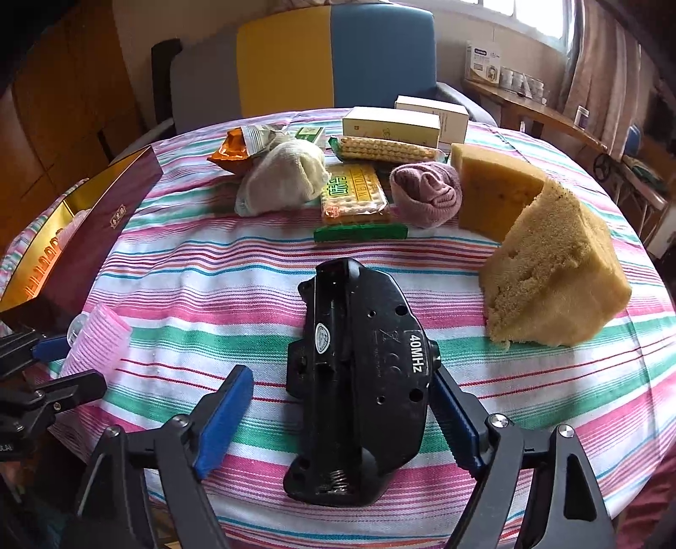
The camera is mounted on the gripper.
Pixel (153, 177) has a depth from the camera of 27.4 cm.
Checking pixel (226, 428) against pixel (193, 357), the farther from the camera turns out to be pixel (193, 357).
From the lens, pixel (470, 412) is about 7.4 cm away.
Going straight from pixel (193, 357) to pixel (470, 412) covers 13.4 cm.
